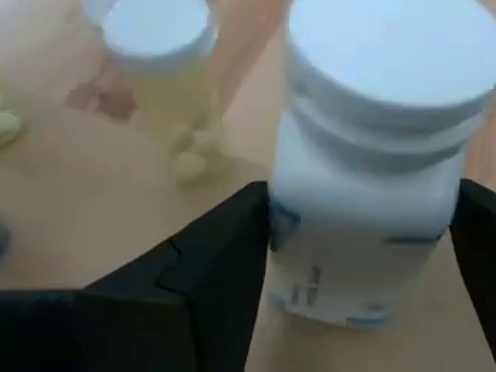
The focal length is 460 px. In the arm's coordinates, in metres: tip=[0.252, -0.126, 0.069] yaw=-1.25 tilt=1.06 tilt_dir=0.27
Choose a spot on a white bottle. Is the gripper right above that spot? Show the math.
White bottle: pixel (376, 147)
Going straight down, the gripper lands at: (358, 201)
Gap right in the picture ≈ -0.003 m
Gap up in the picture ≈ -0.013 m (measured in the arm's xy plane; from this camera angle, the point appears above the landing spot)
Picture right, in the arm's axes = (cos(yaw), sin(yaw)) = (cos(-1.25), sin(-1.25)) = (0.315, -0.949)
Picture up, in the arm's axes = (-sin(yaw), cos(yaw)) = (0.949, 0.315)
Move = gap right × picture right + gap up × picture up = -0.003 × (0.315, -0.949) + (-0.013) × (0.949, 0.315) = (-0.013, -0.001) m
Goal = tip + move = (0.252, -0.126) + (-0.013, -0.001) = (0.239, -0.127) m
Distance to move = √((-0.013)² + (-0.001)²) = 0.013 m
Lined up (within 0.02 m)? 0.013 < 0.02, so yes
